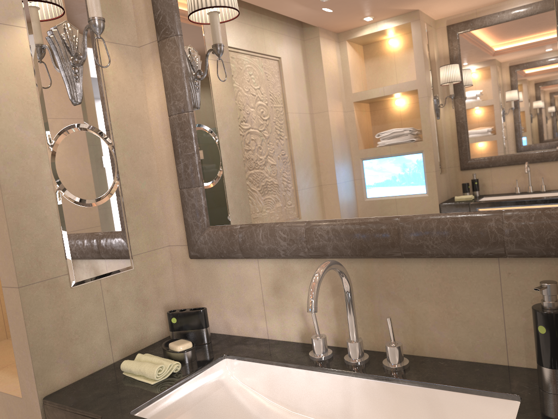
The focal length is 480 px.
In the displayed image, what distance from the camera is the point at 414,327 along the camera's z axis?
1157mm

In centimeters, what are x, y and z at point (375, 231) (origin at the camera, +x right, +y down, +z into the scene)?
(23, 5, 114)

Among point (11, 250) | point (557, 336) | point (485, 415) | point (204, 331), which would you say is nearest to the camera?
point (557, 336)

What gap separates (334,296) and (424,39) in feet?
2.15

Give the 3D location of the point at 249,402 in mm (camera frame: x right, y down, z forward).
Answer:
(-76, 491, 1231)

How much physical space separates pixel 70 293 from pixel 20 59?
2.01 ft

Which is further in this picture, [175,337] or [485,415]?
[175,337]

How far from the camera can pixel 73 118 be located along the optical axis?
1317mm

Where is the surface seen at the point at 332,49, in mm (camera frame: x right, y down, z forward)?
(127, -380, 1151)

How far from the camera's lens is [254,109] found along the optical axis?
4.26ft

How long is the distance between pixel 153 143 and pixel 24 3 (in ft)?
1.68

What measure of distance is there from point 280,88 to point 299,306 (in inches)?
23.1

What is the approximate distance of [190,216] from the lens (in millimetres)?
1455

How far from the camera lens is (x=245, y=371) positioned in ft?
4.26

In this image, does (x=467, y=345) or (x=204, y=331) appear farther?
(x=204, y=331)

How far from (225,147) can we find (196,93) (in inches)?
7.3

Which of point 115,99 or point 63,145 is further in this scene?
point 115,99

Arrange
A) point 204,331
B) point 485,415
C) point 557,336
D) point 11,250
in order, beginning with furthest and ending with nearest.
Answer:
point 204,331 → point 11,250 → point 485,415 → point 557,336

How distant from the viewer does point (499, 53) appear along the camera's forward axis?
0.96 meters

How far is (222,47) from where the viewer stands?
1.33 metres

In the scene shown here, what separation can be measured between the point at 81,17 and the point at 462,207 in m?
1.13

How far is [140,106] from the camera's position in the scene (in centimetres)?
152

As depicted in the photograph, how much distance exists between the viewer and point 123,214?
1.44 m
